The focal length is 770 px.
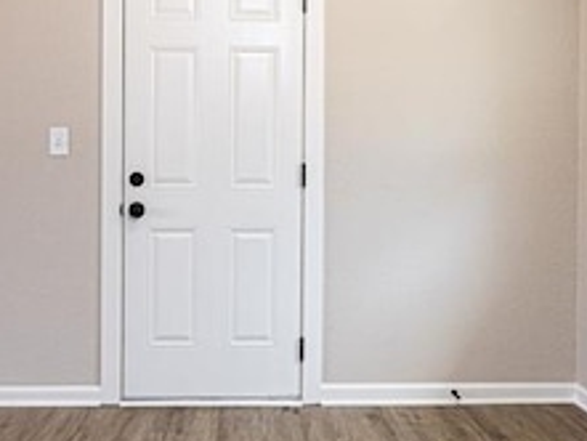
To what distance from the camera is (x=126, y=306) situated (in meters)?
3.50

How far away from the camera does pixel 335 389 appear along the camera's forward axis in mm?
3584

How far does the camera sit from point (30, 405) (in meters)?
3.47

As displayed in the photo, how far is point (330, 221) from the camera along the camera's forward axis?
3554 millimetres

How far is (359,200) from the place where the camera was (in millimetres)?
3561

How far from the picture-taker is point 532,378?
3.65m

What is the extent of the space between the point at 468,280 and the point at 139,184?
5.18ft

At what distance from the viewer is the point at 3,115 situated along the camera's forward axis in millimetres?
3415

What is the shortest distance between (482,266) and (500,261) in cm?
9

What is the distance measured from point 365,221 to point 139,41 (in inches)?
51.9

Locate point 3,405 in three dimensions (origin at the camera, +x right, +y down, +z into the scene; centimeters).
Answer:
(-130, 83, 346)

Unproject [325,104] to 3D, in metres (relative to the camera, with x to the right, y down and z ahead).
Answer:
(0.14, -0.53, 3.51)

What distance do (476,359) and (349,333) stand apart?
608 mm

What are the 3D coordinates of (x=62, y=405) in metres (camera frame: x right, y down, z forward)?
(-1.04, 0.83, 3.48)

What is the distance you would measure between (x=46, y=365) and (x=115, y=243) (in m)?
0.64

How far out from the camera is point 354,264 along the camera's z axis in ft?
11.7

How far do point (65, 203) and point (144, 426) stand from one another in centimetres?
105

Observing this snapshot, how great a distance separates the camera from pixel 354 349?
3.60 m
